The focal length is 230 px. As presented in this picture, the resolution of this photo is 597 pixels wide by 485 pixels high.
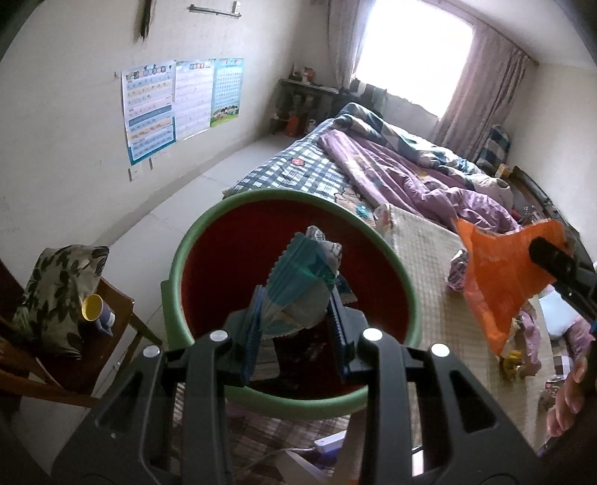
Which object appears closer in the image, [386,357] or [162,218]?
[386,357]

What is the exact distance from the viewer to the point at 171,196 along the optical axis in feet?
4.887

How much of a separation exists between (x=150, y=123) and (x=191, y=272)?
132.2 cm

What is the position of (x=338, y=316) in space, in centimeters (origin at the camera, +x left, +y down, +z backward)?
(-1.6, 3.3, -8.8)

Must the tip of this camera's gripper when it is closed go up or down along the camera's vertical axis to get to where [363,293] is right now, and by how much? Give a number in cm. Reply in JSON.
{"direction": "down", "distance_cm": 4.0}

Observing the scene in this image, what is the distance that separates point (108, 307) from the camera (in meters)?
0.452

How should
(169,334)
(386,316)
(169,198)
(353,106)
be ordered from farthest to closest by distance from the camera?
(353,106) → (169,198) → (386,316) → (169,334)

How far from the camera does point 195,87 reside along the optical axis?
121.0cm

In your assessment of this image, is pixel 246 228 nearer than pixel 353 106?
Yes

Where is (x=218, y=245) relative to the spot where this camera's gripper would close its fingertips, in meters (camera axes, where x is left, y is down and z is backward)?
(0.088, -0.022, -0.114)

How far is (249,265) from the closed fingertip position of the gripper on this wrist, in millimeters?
182

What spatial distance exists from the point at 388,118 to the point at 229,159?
6.328 ft

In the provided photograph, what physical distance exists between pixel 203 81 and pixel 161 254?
1.188m

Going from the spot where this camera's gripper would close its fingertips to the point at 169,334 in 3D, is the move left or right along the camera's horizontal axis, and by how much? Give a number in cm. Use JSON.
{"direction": "left", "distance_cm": 9.7}

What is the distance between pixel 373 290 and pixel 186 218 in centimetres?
139.0

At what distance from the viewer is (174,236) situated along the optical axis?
1250 millimetres

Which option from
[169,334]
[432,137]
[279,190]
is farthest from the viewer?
[432,137]

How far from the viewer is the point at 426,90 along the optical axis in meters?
2.004

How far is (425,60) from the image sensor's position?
5.813 ft

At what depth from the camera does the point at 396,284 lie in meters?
0.230

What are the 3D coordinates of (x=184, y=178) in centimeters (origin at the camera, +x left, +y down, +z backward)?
(86.8, -42.7, -158.3)

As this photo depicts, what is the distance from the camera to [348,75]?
214.7 centimetres

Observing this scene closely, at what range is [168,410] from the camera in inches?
1.90

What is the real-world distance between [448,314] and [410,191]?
0.980 meters

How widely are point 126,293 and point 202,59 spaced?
149.6cm

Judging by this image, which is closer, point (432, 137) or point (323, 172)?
point (323, 172)

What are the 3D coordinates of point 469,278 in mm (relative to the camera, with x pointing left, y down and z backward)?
(-124, 33, -131)
